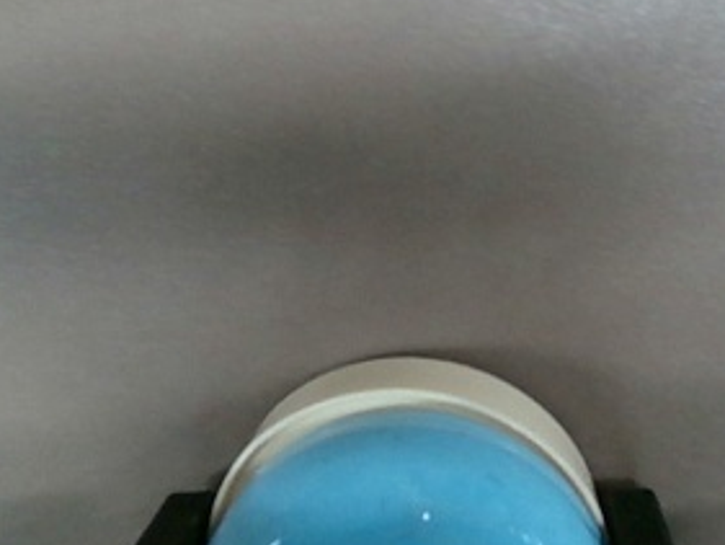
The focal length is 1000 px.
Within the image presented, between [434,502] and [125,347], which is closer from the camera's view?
[434,502]

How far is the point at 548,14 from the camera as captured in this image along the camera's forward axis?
0.142 metres

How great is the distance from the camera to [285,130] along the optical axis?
0.494ft

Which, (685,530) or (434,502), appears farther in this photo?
(685,530)

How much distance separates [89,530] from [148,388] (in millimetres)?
25

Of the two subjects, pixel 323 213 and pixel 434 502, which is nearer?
pixel 434 502

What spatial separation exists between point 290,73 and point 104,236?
0.038m

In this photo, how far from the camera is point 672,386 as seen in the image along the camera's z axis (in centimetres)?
14.9

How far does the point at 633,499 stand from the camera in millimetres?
149

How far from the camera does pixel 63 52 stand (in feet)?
0.502

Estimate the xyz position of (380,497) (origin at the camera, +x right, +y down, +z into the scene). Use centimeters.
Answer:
(0.3, 2.7, 12.7)

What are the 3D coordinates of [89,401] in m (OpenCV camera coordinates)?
(-0.042, 0.019, 0.163)

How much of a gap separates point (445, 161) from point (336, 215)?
18 mm

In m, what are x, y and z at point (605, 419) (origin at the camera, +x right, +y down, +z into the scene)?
(0.037, 0.022, 0.152)

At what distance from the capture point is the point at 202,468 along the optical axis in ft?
0.533

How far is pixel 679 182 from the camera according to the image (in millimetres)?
144

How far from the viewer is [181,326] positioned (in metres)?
0.158

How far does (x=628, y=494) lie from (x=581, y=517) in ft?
0.072

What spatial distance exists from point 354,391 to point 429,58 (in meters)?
0.049

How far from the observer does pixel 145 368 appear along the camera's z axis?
6.32 inches
